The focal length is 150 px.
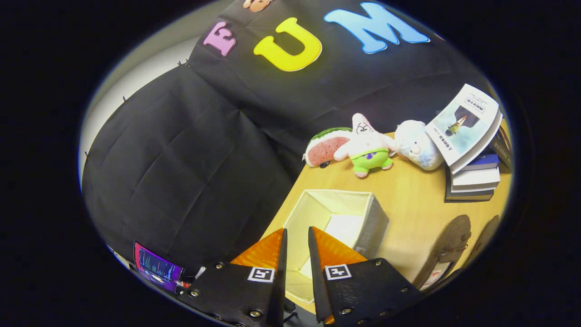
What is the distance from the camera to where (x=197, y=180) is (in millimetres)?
775

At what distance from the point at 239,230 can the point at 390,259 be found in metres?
0.90

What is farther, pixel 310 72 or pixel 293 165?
pixel 293 165

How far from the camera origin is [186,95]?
769mm

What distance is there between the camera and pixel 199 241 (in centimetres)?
68.8

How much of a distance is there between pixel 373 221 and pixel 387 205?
170mm

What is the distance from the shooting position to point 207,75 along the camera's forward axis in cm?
78.7

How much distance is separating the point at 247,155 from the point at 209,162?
0.905 ft

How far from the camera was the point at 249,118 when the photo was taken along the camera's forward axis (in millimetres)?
1021

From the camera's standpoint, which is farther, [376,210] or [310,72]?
[310,72]

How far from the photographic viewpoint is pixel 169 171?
0.66 metres

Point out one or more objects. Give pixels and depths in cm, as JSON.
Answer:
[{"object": "bench", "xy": [409, 200], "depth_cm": 30.5}]

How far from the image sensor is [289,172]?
1.20 metres

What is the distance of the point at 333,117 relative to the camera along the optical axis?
2.283 ft

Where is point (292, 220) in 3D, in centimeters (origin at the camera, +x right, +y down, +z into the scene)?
(-0.5, 14.4, 34.6)

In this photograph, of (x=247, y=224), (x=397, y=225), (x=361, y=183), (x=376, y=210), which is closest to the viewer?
(x=376, y=210)

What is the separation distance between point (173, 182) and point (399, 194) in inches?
42.30

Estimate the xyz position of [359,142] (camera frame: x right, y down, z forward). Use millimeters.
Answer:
(209, -101, 445)
